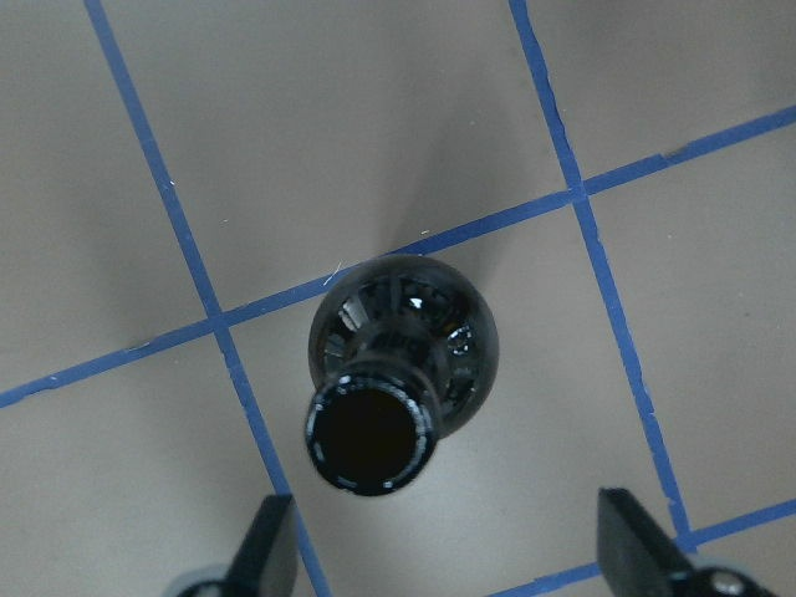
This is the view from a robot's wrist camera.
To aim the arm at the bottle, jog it 1.2 centimetres left and 4.4 centimetres up.
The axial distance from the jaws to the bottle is 3.4 centimetres.
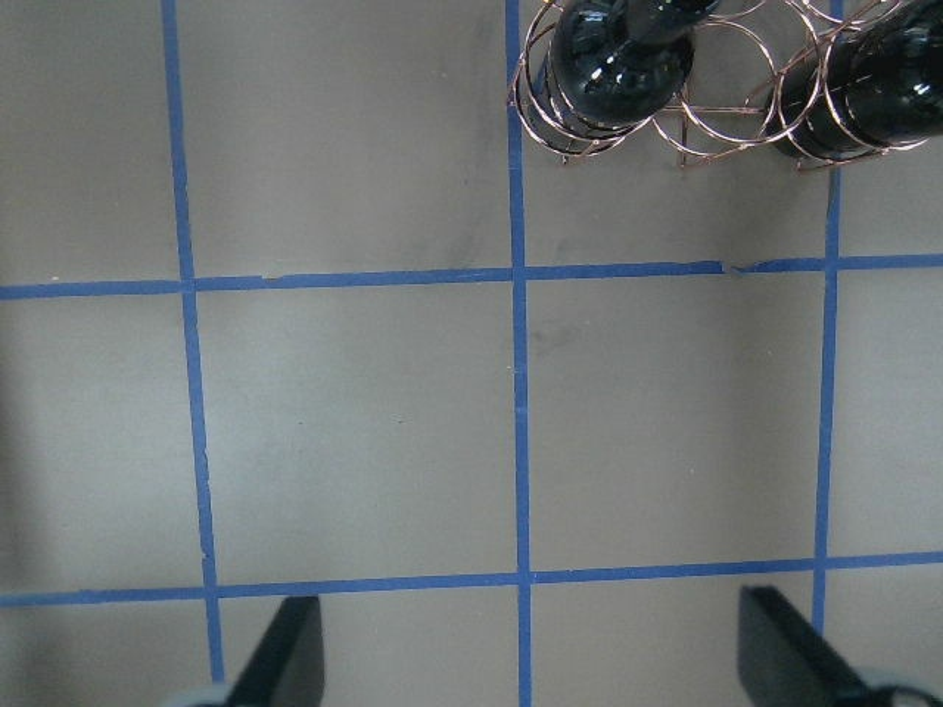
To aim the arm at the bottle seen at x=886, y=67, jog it 20.3 centimetres right and 19.0 centimetres up.
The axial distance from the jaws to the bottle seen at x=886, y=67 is 21.2 centimetres.
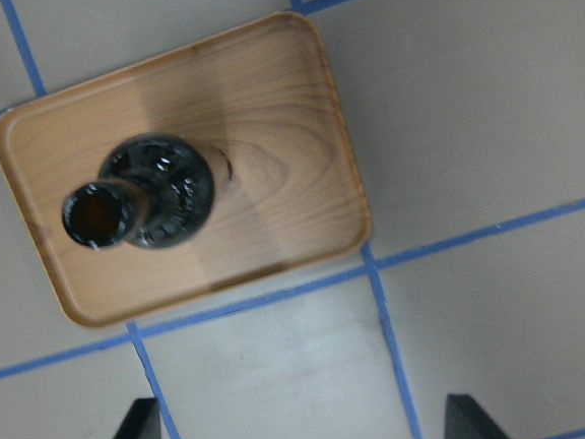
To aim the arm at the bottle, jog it 6.8 centimetres left and 7.2 centimetres up.
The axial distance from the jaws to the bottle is 8.4 centimetres.
